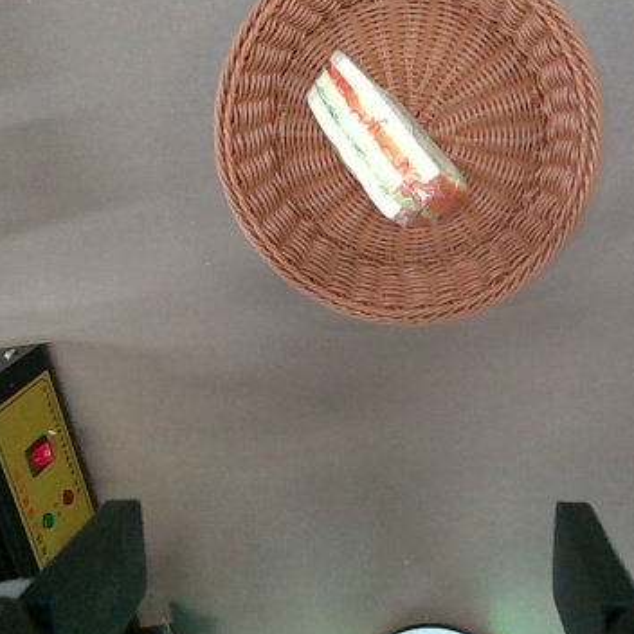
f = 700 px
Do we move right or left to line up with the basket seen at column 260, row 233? left
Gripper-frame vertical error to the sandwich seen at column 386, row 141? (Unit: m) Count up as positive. 0.099
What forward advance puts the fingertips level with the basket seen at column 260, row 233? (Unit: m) 0.400
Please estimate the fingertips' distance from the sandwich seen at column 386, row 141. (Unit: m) 0.353
